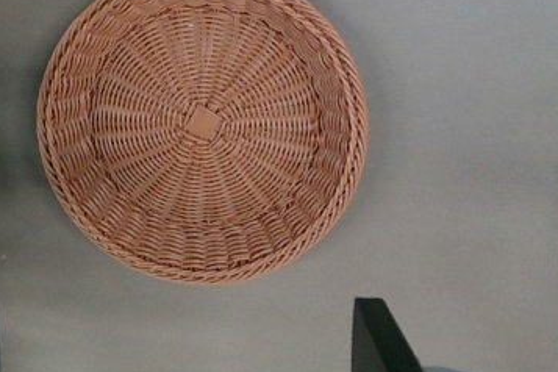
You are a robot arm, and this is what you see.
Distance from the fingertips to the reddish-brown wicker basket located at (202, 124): forty-one centimetres.
